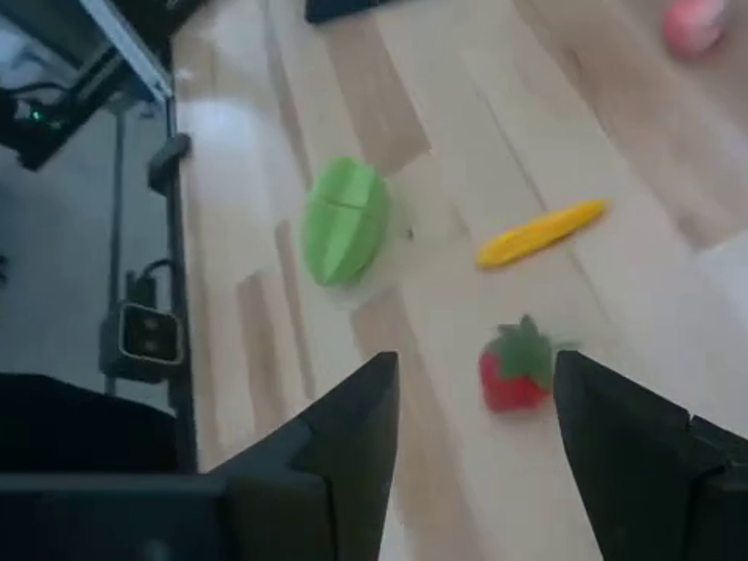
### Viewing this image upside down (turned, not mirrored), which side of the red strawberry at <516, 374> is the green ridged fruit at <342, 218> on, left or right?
right

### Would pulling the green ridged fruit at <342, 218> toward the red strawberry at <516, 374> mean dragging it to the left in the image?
no

